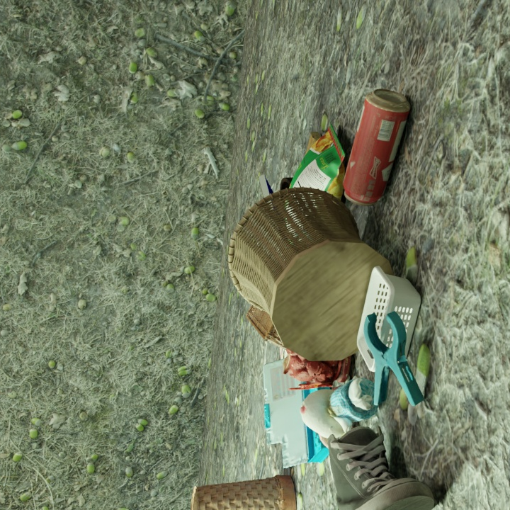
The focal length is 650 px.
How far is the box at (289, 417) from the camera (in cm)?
126.1
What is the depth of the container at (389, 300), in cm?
88.8
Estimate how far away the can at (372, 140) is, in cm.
97.6
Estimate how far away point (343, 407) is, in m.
0.95
